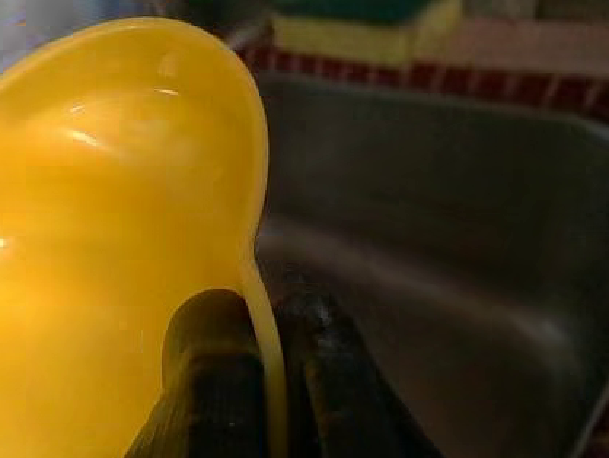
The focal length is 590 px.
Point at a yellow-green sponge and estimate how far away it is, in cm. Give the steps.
Position in the image: (366, 19)
Edges: (274, 21), (458, 21)
Apparent size = 458 - 274 = 184 px
Actual size ≈ 11.2 cm
Distance from the camera = focal length * actual size / apparent size = 590 * 11.2 / 184 = 35.9 cm
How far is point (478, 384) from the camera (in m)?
0.367
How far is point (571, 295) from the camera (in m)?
0.339
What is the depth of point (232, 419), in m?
0.065
